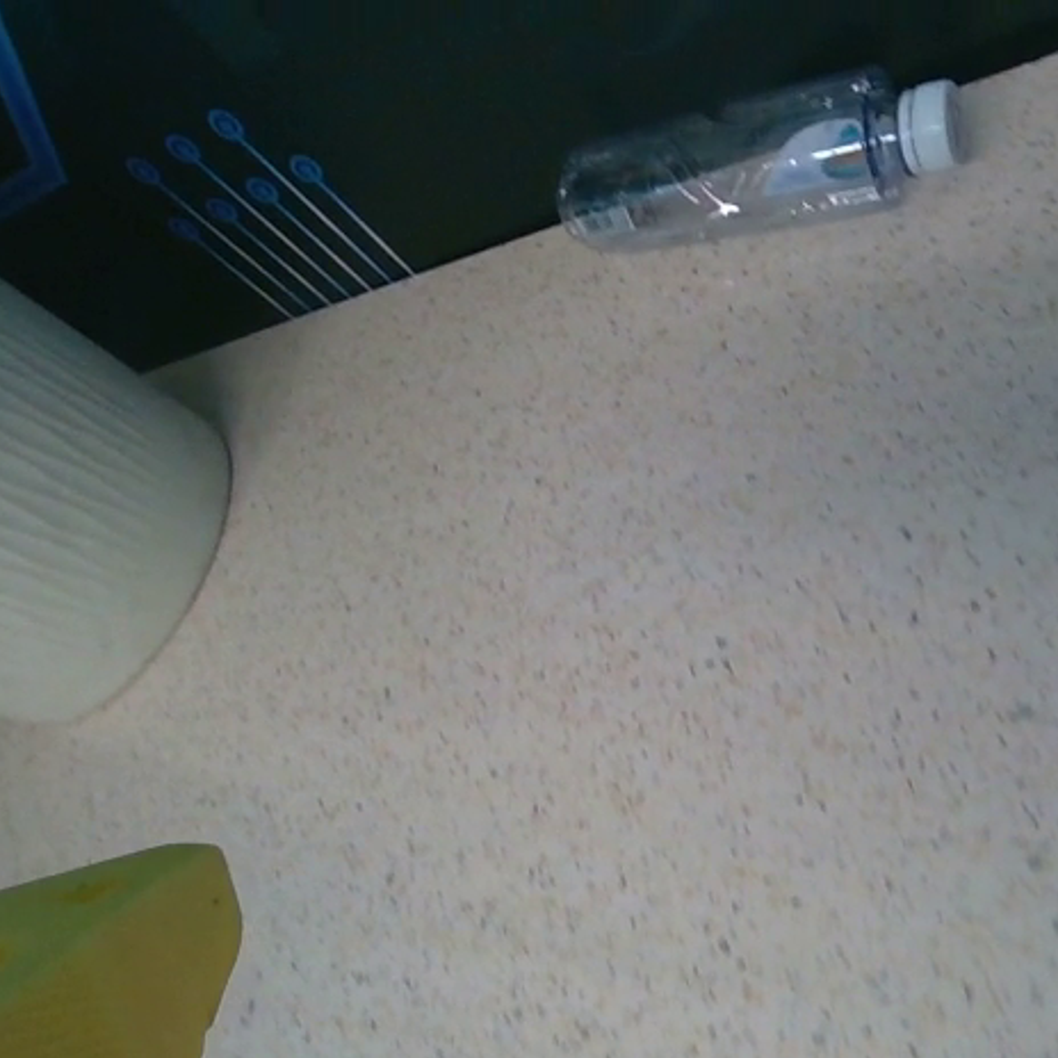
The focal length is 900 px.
> How long is the bottle at column 822, row 149 from one end to the other?
A: 7.1 inches
B: 3.4 inches
A: 7.1 inches
> Camera-to-bottle at column 822, row 149 range?
A: 14.1 inches
B: 7.9 inches
A: 14.1 inches
> is the bottle at column 822, row 149 over 0.9 inches wide
A: Yes
B: No
A: Yes
